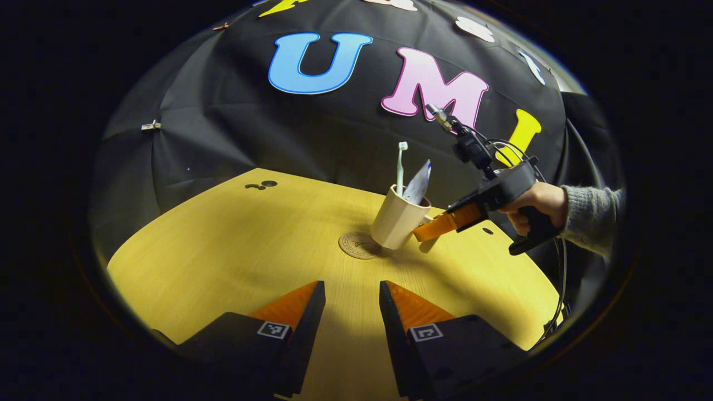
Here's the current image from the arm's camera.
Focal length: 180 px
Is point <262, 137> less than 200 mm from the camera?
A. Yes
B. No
B
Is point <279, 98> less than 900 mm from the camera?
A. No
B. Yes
B
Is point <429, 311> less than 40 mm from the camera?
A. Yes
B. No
B
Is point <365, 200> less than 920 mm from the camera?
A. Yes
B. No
A
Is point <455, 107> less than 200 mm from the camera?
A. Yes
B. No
B
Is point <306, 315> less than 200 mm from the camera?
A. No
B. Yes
B
